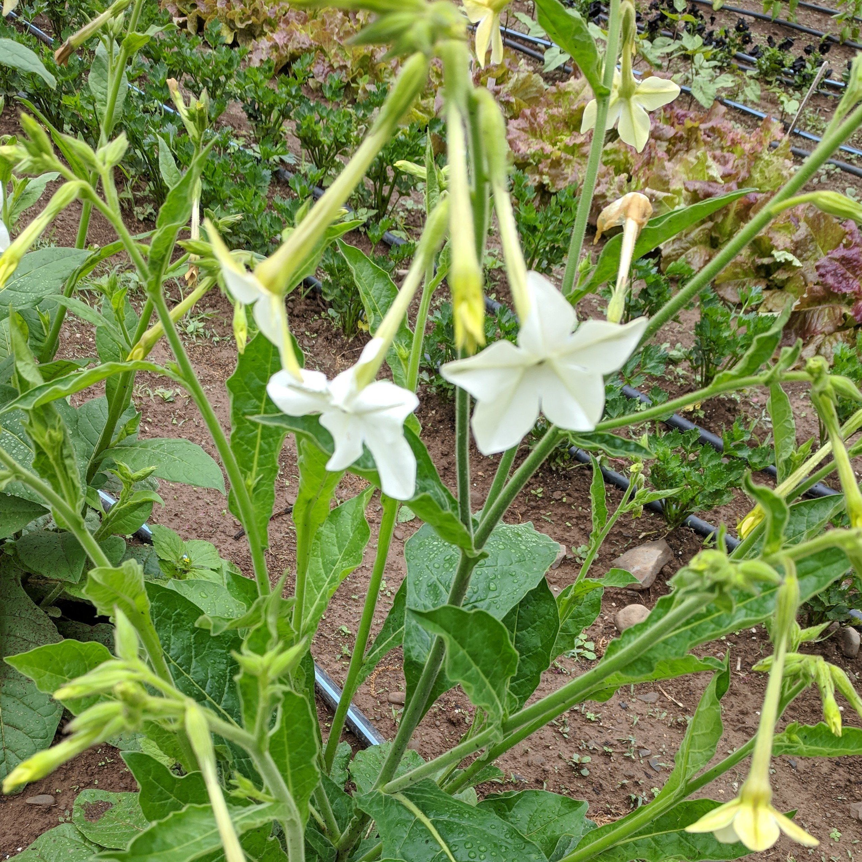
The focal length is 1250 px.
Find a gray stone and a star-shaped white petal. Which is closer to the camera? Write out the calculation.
Gray stone: at (645, 562), depth: about 92.7 cm
Star-shaped white petal: at (542, 370), depth: about 34.1 cm
Comparison: 34.1 < 92.7
Closer: star-shaped white petal
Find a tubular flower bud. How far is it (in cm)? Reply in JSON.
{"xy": [755, 787], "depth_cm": 37.4}
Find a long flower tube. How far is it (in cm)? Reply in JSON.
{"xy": [365, 393], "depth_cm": 35.6}
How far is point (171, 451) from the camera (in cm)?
65.3
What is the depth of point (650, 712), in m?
0.824
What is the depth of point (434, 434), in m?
1.071
